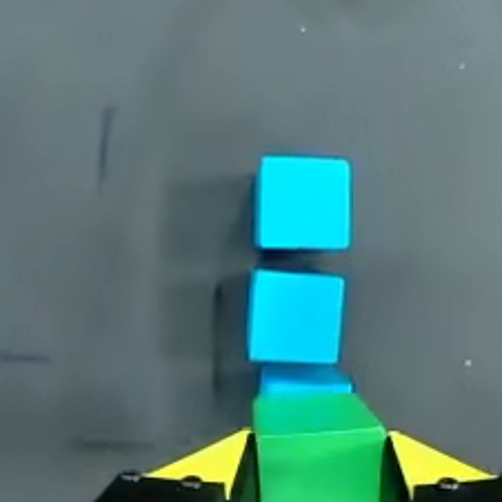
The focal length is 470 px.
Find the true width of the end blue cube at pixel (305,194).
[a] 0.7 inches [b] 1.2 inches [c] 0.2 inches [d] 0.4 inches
[b]
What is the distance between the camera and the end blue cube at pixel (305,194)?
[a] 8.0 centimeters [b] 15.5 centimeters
[b]
